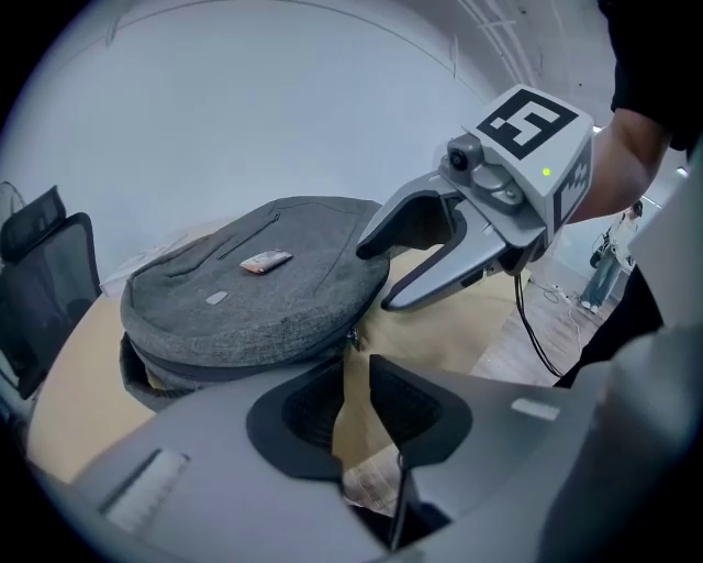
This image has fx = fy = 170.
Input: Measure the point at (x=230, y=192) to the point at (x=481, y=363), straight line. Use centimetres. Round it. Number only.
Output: 103
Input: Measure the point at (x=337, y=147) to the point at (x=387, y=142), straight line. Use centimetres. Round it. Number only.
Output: 34
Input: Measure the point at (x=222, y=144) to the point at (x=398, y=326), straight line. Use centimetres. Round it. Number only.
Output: 100
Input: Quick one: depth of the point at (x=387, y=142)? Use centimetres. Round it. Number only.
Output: 87
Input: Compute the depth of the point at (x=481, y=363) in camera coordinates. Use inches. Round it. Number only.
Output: 5
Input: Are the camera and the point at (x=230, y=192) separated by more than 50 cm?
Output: yes
